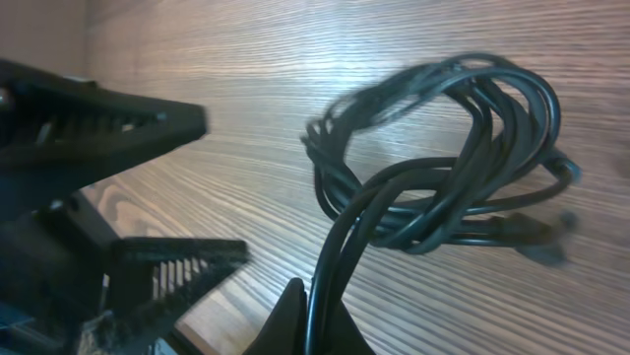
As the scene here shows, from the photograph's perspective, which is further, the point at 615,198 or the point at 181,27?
the point at 181,27

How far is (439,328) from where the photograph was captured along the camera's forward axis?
220 millimetres

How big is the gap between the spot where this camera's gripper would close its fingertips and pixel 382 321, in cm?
18.0

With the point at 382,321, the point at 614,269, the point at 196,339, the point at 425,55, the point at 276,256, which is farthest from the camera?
the point at 196,339

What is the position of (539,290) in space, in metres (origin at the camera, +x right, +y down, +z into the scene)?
(0.132, 0.066, 0.183)

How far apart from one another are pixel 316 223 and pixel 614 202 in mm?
197

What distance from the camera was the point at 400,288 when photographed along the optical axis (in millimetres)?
237

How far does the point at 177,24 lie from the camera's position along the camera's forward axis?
1.410 feet

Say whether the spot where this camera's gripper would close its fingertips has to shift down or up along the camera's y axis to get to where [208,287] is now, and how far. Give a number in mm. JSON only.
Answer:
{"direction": "down", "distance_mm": 22}

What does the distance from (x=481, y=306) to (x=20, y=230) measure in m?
0.247

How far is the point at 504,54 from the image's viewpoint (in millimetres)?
191

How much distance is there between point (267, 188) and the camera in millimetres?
325

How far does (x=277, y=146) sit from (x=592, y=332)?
26.1cm

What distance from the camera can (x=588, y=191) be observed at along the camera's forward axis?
0.554 feet

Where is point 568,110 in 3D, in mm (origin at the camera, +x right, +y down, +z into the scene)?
(141, -36, 173)

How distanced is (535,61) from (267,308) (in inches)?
12.02

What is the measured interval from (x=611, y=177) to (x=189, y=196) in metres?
0.409

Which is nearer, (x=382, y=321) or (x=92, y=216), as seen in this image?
(x=92, y=216)

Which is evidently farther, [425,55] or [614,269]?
[425,55]

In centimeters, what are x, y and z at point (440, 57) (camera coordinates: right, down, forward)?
(8.7, -8.1, 21.5)

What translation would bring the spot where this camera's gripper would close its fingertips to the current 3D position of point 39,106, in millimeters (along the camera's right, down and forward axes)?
(-92, -59, 12)

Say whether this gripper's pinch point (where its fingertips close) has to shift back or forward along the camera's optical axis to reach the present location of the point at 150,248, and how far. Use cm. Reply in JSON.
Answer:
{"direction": "forward", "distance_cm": 8.6}

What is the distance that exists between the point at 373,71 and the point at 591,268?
0.599 ft

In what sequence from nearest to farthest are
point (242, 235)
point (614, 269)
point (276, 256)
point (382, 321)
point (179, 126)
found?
point (179, 126) → point (614, 269) → point (382, 321) → point (276, 256) → point (242, 235)

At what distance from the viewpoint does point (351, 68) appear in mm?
259

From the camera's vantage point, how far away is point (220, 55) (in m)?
0.370

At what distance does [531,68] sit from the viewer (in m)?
0.183
